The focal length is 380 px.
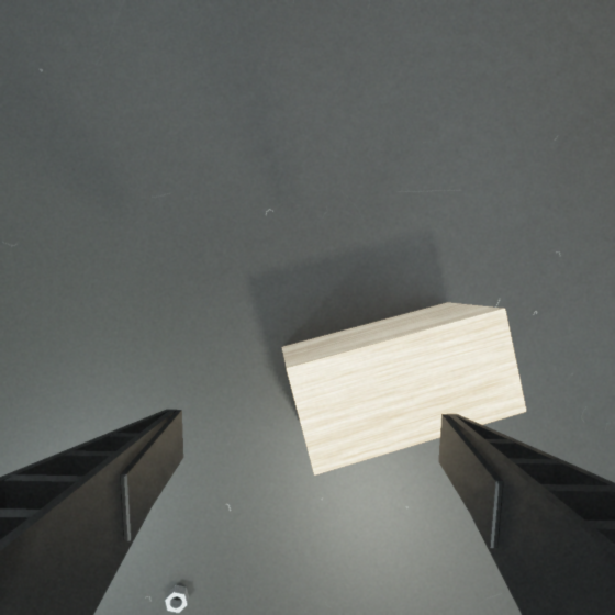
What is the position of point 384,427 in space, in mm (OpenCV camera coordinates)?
(41, 64, 202)

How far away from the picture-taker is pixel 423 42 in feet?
0.84

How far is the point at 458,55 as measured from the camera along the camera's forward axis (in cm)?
25.9

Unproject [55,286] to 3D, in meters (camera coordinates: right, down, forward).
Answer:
(-0.160, -0.014, 0.242)

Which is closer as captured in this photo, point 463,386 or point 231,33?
point 463,386

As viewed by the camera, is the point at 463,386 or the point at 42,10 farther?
the point at 42,10

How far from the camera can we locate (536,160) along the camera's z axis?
0.27m

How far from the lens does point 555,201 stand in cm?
27.3

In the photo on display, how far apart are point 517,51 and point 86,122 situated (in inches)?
11.51

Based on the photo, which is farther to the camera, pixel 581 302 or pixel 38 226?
pixel 581 302

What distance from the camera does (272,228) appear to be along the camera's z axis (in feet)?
0.83

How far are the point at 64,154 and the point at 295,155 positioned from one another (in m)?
0.14

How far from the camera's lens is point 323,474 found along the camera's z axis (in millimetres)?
268

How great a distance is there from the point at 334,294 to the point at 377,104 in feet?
0.43

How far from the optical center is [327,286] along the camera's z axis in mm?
260

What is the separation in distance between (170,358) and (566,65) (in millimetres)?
342

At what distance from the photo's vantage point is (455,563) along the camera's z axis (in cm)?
28.3
